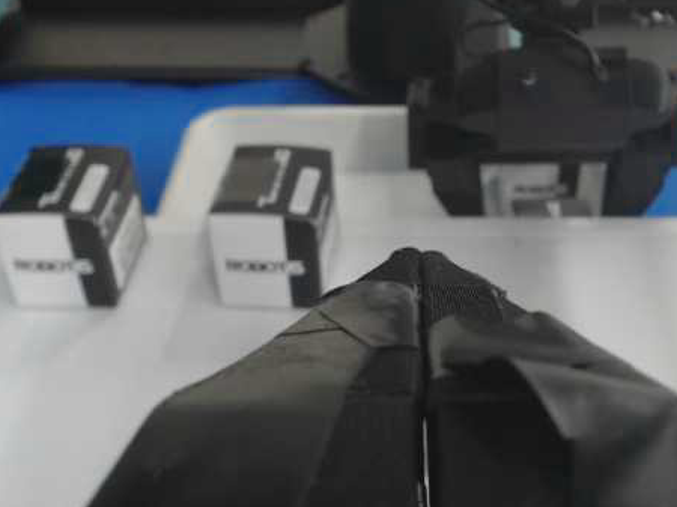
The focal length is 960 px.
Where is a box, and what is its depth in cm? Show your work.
Location: (68, 218)
Edge pixels: (68, 146), (68, 306)
Size in pixels = 306 - 146 = 160 px
Actual size: about 7.5 cm
Depth = focal length * actual size / size in pixels = 960 * 7.5 / 160 = 45.0 cm
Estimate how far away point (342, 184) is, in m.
0.670
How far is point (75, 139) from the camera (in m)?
0.702
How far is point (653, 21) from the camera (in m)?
0.892
